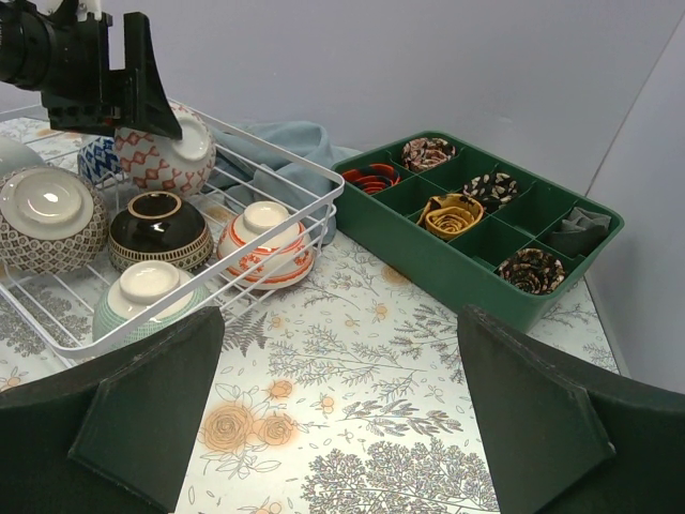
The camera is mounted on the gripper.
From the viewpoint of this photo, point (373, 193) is 59 centimeters away.
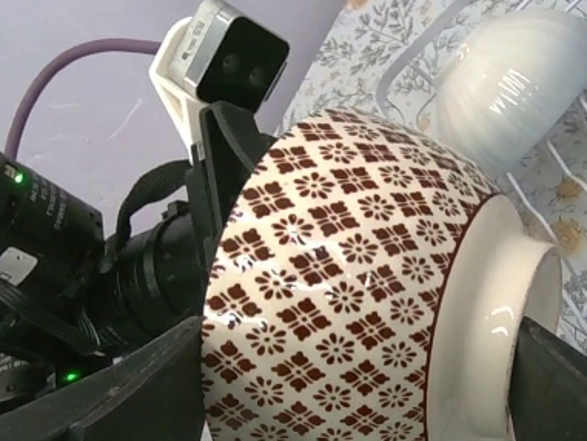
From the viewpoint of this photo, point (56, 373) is 30 centimeters away.
